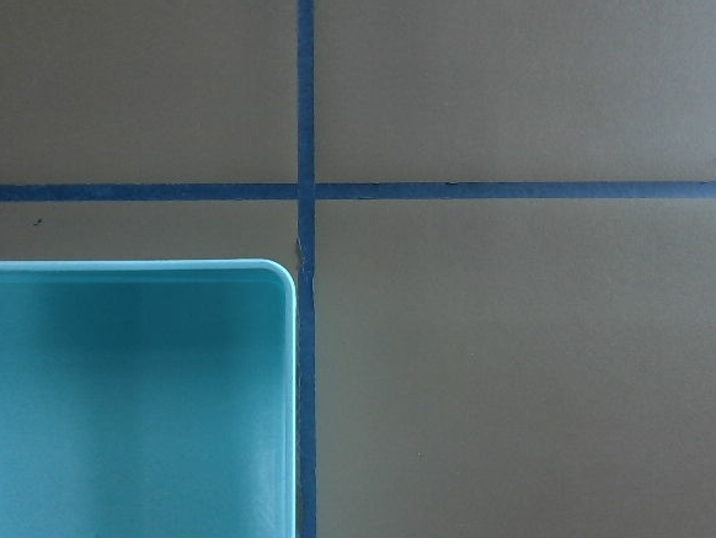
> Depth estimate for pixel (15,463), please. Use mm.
About 334 mm.
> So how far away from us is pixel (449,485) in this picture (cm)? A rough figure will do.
That's 35 cm.
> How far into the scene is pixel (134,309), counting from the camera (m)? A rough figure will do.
I'd say 0.34 m.
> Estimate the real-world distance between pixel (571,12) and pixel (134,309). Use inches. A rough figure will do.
It comes to 13 in.
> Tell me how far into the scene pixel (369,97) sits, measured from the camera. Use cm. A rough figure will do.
Pixel (369,97) sits about 35 cm away.
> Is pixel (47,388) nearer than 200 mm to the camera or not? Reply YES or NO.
NO
